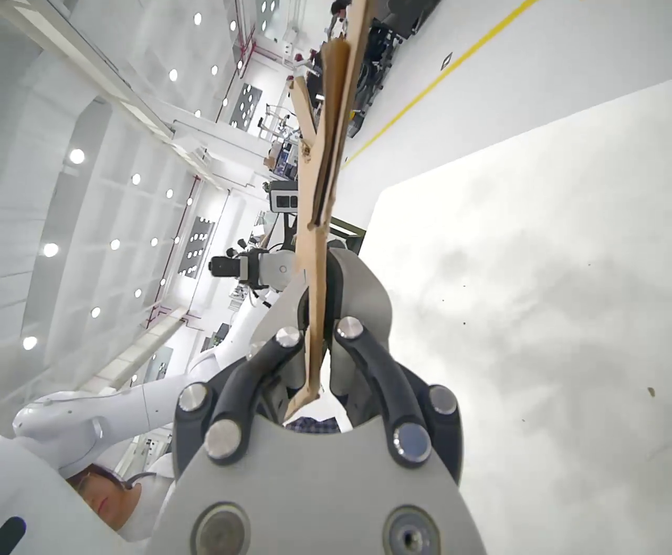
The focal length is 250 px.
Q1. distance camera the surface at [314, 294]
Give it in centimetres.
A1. About 9.6 cm

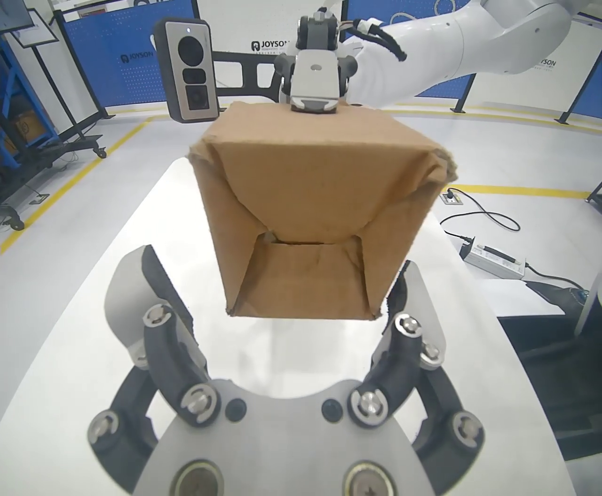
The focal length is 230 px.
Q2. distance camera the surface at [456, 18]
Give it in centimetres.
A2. About 23.2 cm

